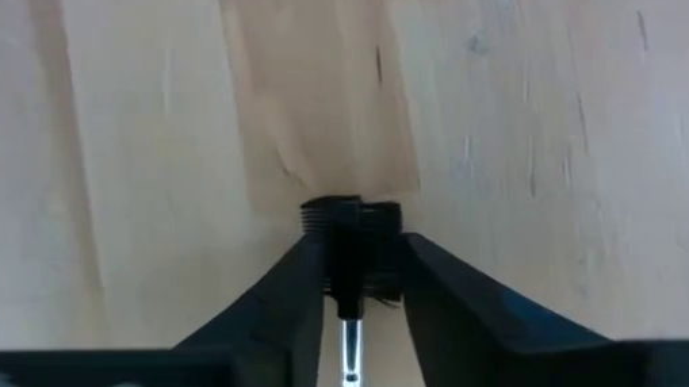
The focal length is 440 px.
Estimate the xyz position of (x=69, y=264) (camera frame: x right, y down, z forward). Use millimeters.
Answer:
(-61, 16, 95)

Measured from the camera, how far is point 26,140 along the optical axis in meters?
0.097

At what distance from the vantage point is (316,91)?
0.091 metres

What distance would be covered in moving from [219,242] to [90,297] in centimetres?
3.2

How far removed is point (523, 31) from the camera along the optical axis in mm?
92

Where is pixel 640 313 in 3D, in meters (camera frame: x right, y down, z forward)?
(0.061, 0.025, 0.093)

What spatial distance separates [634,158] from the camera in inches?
3.62

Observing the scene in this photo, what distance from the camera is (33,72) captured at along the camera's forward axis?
97mm

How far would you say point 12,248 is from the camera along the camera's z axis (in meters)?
0.097

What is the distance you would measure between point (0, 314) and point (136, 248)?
0.121ft

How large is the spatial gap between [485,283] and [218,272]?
5.4 cm

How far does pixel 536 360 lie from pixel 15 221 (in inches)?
4.25

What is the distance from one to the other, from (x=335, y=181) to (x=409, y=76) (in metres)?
0.027

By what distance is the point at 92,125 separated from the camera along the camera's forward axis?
0.095m

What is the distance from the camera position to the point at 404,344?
3.66 inches

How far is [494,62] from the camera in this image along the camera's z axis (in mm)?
92

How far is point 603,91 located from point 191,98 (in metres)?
0.086

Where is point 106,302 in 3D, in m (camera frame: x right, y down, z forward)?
(-0.052, 0.024, 0.095)
